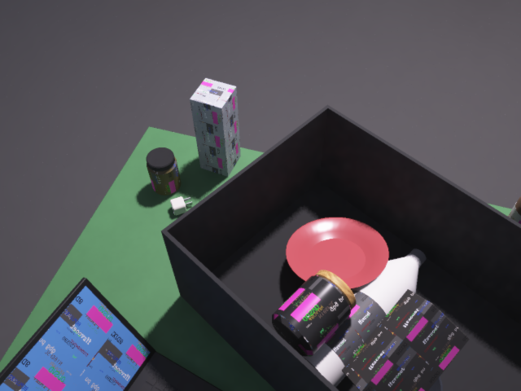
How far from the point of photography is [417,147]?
2.02 meters

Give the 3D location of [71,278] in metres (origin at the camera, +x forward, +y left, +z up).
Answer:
(0.988, 0.368, -0.162)

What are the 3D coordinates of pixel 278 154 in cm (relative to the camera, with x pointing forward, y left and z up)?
(91.4, -3.1, 7.4)

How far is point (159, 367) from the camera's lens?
34.20 inches

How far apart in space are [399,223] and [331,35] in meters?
1.69

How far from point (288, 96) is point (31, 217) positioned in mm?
1139

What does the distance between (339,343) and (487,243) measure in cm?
30.4

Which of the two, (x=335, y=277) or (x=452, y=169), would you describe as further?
(x=452, y=169)

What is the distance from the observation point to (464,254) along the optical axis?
917 millimetres

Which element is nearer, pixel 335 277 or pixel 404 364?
pixel 404 364

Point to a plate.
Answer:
[338,250]

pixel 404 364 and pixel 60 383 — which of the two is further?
pixel 60 383

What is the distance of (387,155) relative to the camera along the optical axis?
91.2 cm

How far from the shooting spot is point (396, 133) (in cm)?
206.0

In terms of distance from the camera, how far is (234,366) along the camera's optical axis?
34.65 inches

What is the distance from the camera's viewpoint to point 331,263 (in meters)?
0.94

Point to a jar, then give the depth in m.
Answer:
(313, 312), 0.763 m

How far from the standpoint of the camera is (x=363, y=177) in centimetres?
100.0

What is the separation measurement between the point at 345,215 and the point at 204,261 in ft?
1.05
